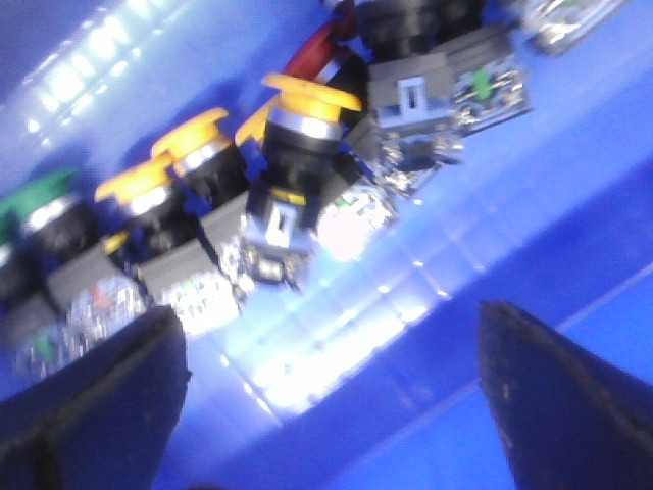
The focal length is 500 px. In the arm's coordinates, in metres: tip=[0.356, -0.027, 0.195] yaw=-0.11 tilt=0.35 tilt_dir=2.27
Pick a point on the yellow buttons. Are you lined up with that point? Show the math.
Yellow buttons: pixel (306, 111)
Spot straight below the gripper: (390, 261)
Offset right in the image ≈ -0.025 m
Offset up in the image ≈ 0.066 m
Image right, in the arm's axes = (cos(yaw), sin(yaw)) = (cos(-0.11), sin(-0.11)) = (0.994, -0.110)
Image up, in the arm's axes = (-sin(yaw), cos(yaw)) = (0.110, 0.994)
Move = offset right × image right + offset up × image up = -0.025 × (0.994, -0.110) + 0.066 × (0.110, 0.994) = (-0.018, 0.068) m
Goal = tip + move = (0.356, -0.027) + (-0.018, 0.068) = (0.338, 0.041) m
Length of the move = √((-0.018)² + 0.068²) = 0.070 m
Lined up (within 0.02 m)? 0.070 ≥ 0.02, so no
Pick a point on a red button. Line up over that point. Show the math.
Red button: pixel (318, 47)
Spot straight below the gripper: (390, 261)
Offset right in the image ≈ -0.028 m
Offset up in the image ≈ 0.092 m
Image right, in the arm's axes = (cos(yaw), sin(yaw)) = (cos(-0.11), sin(-0.11)) = (0.994, -0.110)
Image up, in the arm's axes = (-sin(yaw), cos(yaw)) = (0.110, 0.994)
Move = offset right × image right + offset up × image up = -0.028 × (0.994, -0.110) + 0.092 × (0.110, 0.994) = (-0.018, 0.095) m
Goal = tip + move = (0.356, -0.027) + (-0.018, 0.095) = (0.338, 0.068) m
Length of the move = √((-0.018)² + 0.095²) = 0.097 m
Lined up to begin with (within 0.02 m)? 0.097 ≥ 0.02, so no
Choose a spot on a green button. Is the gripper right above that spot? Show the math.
Green button: pixel (36, 199)
Spot straight below the gripper: (390, 261)
Offset right in the image ≈ -0.146 m
Offset up in the image ≈ 0.026 m
Image right, in the arm's axes = (cos(yaw), sin(yaw)) = (cos(-0.11), sin(-0.11)) = (0.994, -0.110)
Image up, in the arm's axes = (-sin(yaw), cos(yaw)) = (0.110, 0.994)
Move = offset right × image right + offset up × image up = -0.146 × (0.994, -0.110) + 0.026 × (0.110, 0.994) = (-0.142, 0.042) m
Goal = tip + move = (0.356, -0.027) + (-0.142, 0.042) = (0.214, 0.015) m
Length of the move = √((-0.142)² + 0.042²) = 0.148 m
Lined up (within 0.02 m)? 0.148 ≥ 0.02, so no
